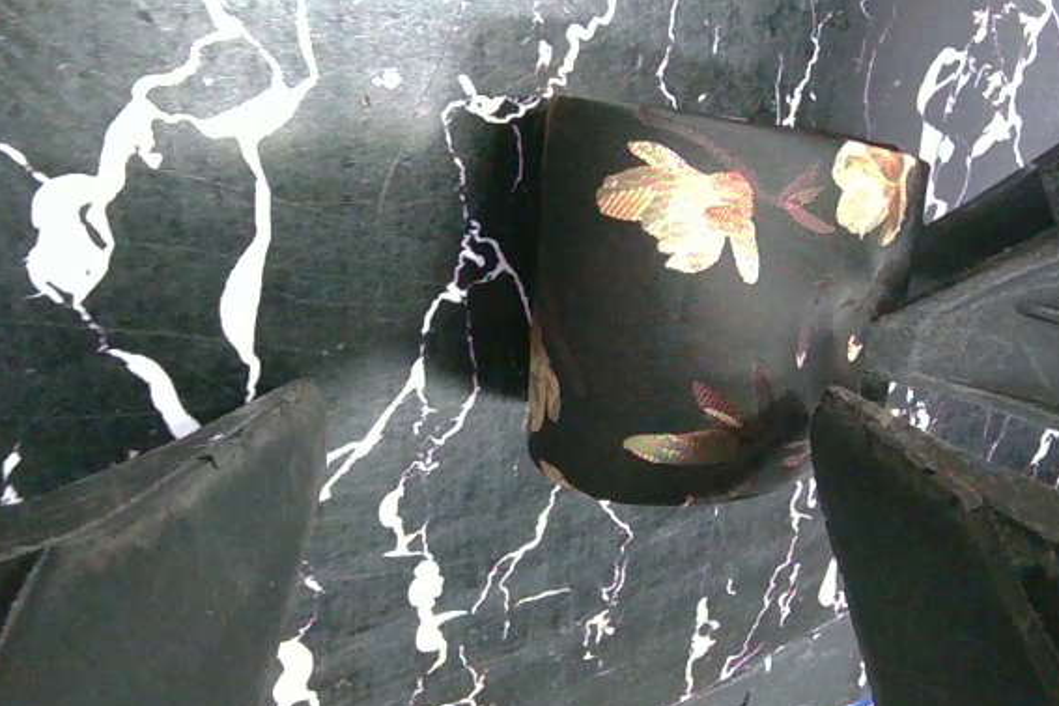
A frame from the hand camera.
**Question:** How wide is the fabric seen at (729, 230) from the gripper's point of view (inches)?
**Answer:** 2.5 inches

**Question:** Please tell me the depth of the fabric seen at (729, 230) as seen from the camera. Use inches.
**Answer:** 5.4 inches

